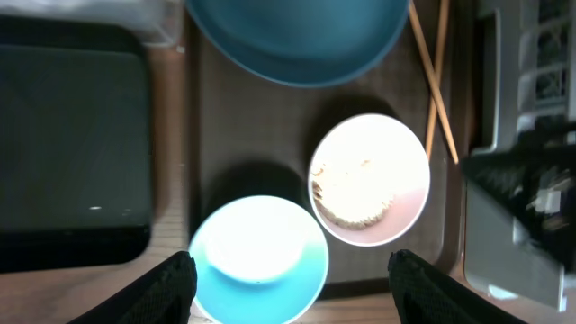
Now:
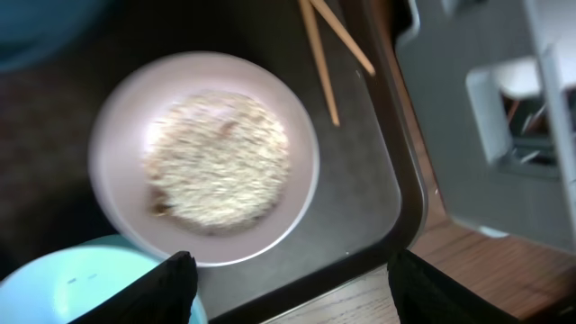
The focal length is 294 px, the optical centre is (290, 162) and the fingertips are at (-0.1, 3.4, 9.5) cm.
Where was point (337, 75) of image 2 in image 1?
[433, 157]
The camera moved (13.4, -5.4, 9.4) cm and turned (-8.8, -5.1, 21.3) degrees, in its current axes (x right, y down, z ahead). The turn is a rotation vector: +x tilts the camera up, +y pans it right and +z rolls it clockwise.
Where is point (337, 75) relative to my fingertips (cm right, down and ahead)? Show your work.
Same point in image 1: (433, 157)
Lens distortion: small
Without the rotation = (433, 157) rotated by (8.8, 5.1, -21.3) degrees = (450, 50)
Disparity in x = 450 − 337 = 113 px
Pixels from centre = 450 − 290 = 160 px
Depth = (focal length × move right − pixels from centre × move ahead) ÷ disparity = (294 × 13.4 − 160 × 9.4) ÷ 113 = (3939.6 − 1504) ÷ 113 = 2435.6 ÷ 113 = 21.6 cm
Right of the camera = (x − centre x) × depth ÷ focal length = (337 − 290) × 21.6 ÷ 294 = 3.5 cm
Down from the camera = (y − centre y) × depth ÷ focal length = (75 − 162) × 21.6 ÷ 294 = -6.4 cm
Offset = (right, down, depth) − fingertips = (3.5, -6.4, 21.6) − (-0.1, 3.4, 9.5) = (3.6, -9.8, 12.1) cm
Between the fingers? no
